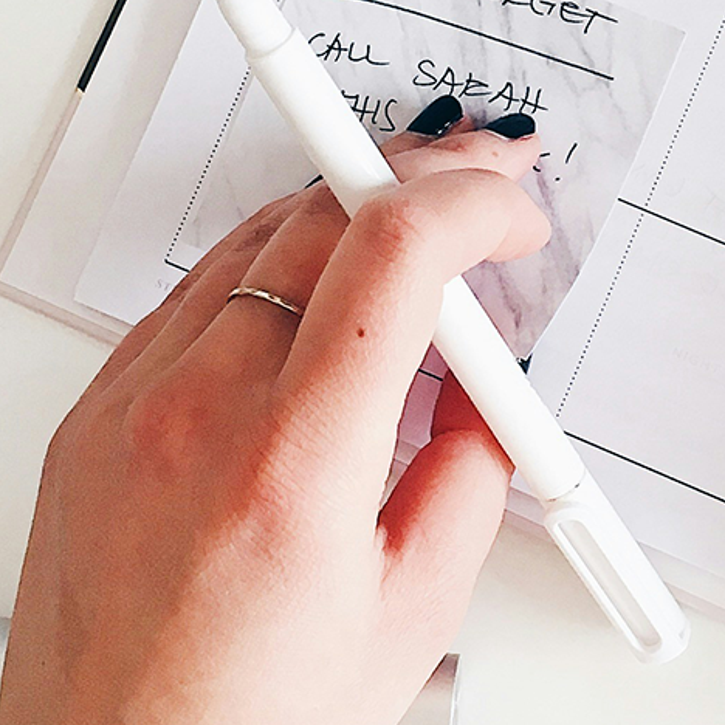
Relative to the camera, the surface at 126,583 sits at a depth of 29.8 cm.
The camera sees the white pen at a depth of 32.7 cm.
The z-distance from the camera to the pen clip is 34.4 cm.
